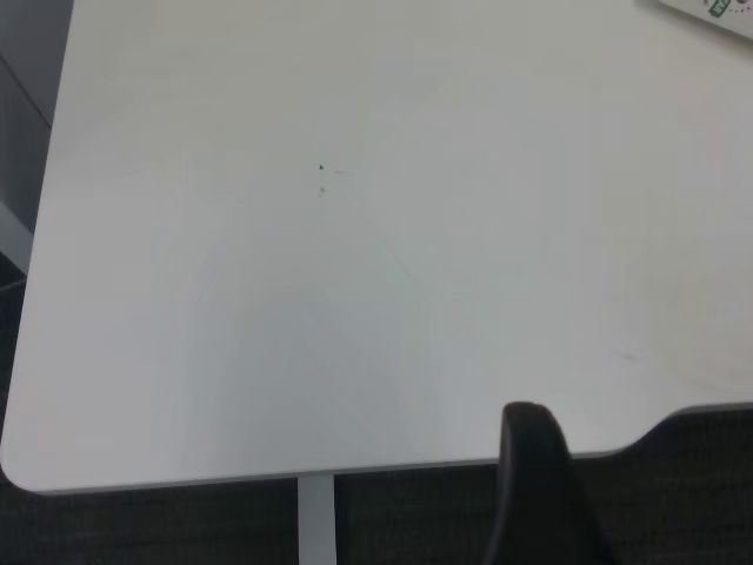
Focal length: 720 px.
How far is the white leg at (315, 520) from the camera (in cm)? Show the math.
Real size: about 6.1 cm
Opposite edges: (298, 520), (334, 520)
Size in the image = 334 - 298 = 36 px
Distance from the camera = focal length * real size / size in the image = 720 * 6.1 / 36 = 122.0 cm
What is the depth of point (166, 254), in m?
0.544
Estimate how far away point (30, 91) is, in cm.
74.2
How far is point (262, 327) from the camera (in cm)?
51.4
